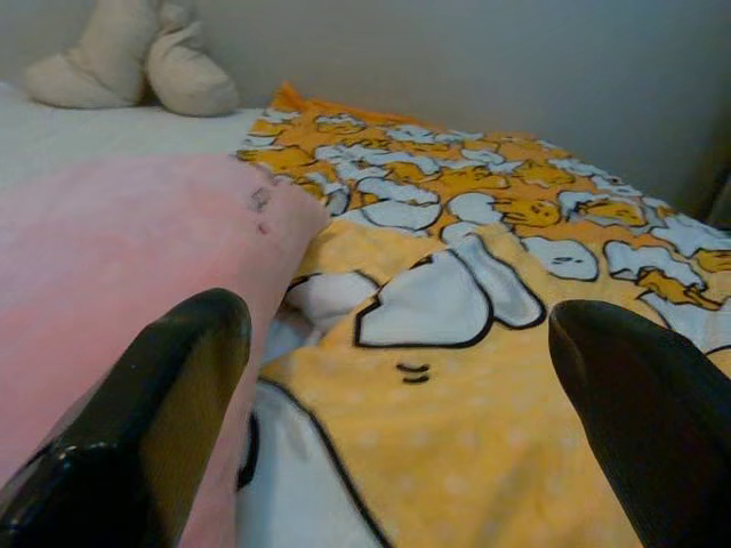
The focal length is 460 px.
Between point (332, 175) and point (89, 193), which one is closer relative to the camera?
point (89, 193)

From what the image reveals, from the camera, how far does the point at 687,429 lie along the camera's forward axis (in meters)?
0.06

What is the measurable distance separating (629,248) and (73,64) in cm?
120.8

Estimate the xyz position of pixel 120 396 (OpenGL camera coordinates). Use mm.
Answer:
(-33, -17, -63)

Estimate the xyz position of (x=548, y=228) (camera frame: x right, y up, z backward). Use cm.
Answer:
(26.9, 6.2, -67.9)

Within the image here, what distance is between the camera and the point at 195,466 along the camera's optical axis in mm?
76

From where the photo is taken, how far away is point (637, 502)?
7.6 centimetres

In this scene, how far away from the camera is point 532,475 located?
0.26m

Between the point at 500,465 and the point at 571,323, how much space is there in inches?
7.82

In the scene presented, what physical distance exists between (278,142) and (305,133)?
110mm

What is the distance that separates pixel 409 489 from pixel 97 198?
27.7cm

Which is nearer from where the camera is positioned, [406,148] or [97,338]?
[97,338]

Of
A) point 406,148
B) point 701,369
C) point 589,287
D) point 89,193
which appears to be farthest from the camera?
point 406,148

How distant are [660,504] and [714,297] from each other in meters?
0.59

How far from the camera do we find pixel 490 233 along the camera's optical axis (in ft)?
1.47

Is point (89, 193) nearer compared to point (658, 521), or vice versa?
point (658, 521)

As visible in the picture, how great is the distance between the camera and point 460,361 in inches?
13.29

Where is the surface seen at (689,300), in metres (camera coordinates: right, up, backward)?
(0.366, -0.032, -0.524)

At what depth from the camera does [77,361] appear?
7.83 inches

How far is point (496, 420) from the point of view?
0.28 m

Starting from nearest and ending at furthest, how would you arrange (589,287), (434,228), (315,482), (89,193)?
(315,482) < (89,193) < (589,287) < (434,228)

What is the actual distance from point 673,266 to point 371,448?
525mm

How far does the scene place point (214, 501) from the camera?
0.20 m
